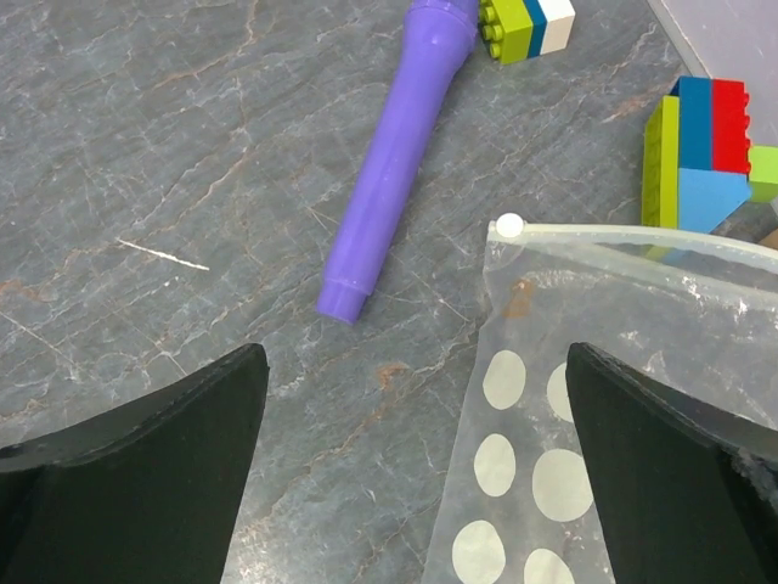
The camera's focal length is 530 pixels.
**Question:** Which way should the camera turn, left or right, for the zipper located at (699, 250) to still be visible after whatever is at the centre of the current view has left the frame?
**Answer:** right

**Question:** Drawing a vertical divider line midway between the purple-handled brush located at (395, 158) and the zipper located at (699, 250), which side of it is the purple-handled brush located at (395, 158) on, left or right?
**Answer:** left

